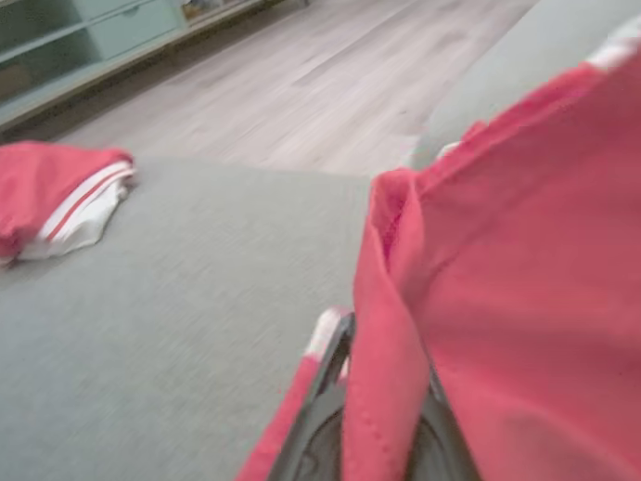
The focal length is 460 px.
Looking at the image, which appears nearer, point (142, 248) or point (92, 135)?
point (142, 248)

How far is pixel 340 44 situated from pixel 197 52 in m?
0.900

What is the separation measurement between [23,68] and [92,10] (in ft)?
1.238

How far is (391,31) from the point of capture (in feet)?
7.048

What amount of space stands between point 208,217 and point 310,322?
0.166m

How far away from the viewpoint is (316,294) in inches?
10.16

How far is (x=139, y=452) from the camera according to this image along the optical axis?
20.5 centimetres

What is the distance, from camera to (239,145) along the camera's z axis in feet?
4.928

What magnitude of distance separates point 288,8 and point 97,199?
298.1 cm

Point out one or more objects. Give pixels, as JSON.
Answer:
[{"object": "garment", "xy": [592, 290]}]

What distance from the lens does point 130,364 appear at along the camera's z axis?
0.831ft

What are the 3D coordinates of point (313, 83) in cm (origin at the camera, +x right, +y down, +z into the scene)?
(-2.2, -58.9, 180.7)

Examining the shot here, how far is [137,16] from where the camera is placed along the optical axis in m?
2.130

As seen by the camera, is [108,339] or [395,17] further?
[395,17]

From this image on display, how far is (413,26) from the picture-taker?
212.0 cm

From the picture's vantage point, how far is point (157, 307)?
0.942 feet

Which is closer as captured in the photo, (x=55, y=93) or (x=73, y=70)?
(x=55, y=93)

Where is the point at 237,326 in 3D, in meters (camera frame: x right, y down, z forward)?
(-0.046, 0.048, 0.254)
